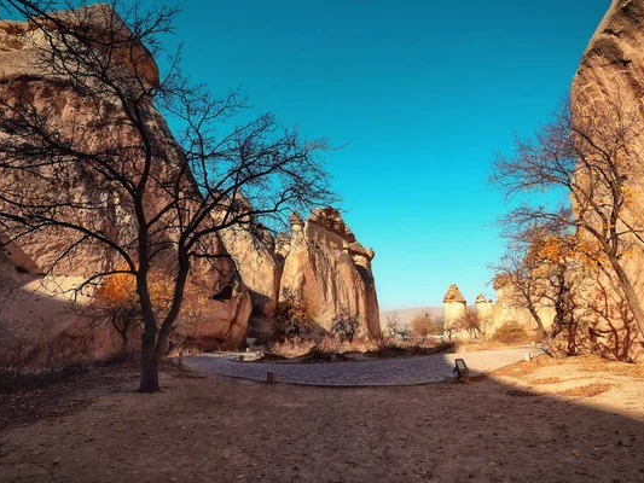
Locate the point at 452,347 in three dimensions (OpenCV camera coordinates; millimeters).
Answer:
(8422, 6813, 25737)

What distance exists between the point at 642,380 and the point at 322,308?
2862cm

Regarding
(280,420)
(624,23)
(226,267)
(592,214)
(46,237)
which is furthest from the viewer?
(226,267)

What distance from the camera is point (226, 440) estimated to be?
5.64 m

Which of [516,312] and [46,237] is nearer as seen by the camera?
[46,237]

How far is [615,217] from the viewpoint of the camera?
1099 cm

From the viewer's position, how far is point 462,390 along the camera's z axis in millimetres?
9518

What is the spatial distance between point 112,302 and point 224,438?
484 inches

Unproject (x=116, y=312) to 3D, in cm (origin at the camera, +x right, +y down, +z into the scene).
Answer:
(-763, 263, 1540)

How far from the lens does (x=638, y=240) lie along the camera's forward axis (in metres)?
12.4

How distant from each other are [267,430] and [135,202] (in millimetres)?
5361

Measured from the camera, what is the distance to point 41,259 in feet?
60.8

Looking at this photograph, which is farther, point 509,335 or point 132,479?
point 509,335

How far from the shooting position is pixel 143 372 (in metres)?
8.65

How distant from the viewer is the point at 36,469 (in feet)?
14.0

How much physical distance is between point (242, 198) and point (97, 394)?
5308 millimetres

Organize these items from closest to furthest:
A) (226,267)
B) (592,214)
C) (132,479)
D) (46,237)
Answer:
(132,479) → (592,214) → (46,237) → (226,267)

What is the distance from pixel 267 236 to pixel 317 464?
7.26m

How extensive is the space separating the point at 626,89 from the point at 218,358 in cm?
2025

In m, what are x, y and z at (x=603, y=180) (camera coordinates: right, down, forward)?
(8.86, -1.92, 12.37)

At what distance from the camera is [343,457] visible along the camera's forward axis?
4.96 meters

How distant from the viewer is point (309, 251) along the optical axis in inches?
1433
